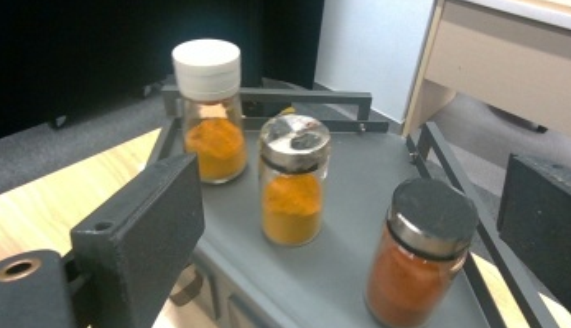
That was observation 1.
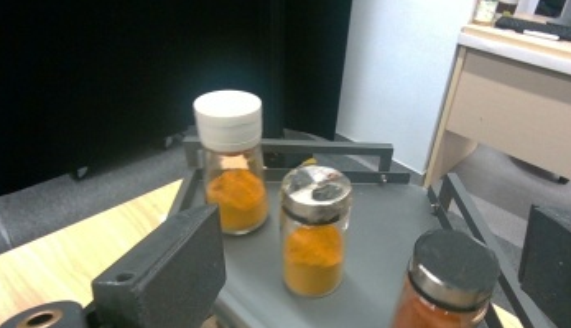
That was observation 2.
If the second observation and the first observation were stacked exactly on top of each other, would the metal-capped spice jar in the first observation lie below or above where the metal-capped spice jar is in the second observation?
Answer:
Above
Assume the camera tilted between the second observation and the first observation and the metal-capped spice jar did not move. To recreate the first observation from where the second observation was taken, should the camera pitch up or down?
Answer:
Down
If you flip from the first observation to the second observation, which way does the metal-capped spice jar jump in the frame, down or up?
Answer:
Down
